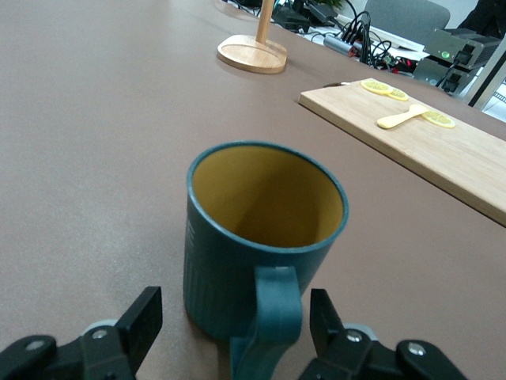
Input: image from the wrist: is it up or down to get on the bamboo cutting board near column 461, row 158
Output: Looks like up.
Input: tool tip to the dark teal cup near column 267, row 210, distance please
Output: About 72 millimetres from the dark teal cup.
Input: Work out how far left or right the bamboo cutting board is from the claw.
Output: My estimate is 294 millimetres to the right.
Input: How far ahead along the tool axis is the bamboo cutting board from the TCP?
Output: Something like 264 millimetres.
